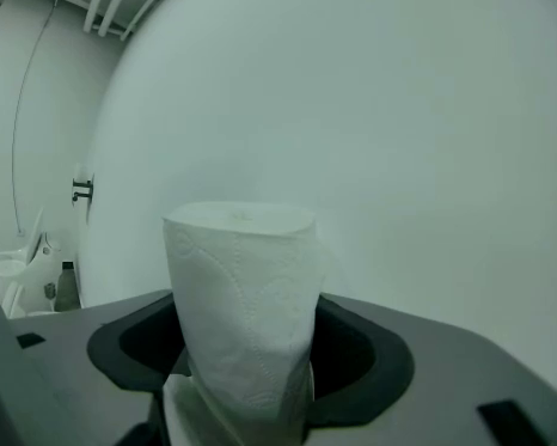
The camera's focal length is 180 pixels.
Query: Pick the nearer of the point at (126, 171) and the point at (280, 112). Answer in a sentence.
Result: Comparing the point at (126, 171) and the point at (280, 112), the smaller distance from the camera belongs to the point at (280, 112).
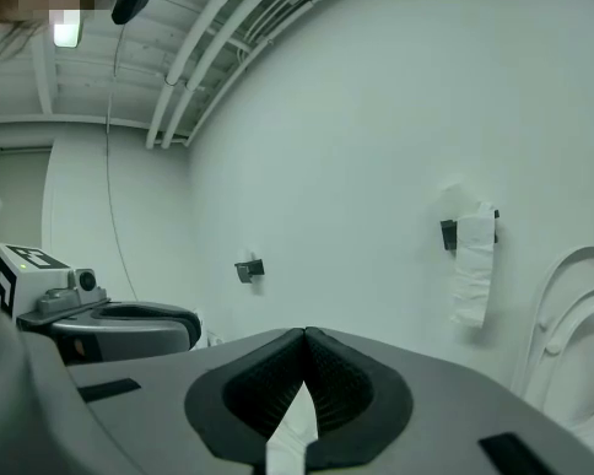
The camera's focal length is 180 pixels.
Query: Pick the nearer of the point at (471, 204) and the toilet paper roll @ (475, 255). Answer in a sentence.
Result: Comparing the point at (471, 204) and the toilet paper roll @ (475, 255), the smaller distance from the camera belongs to the toilet paper roll @ (475, 255).
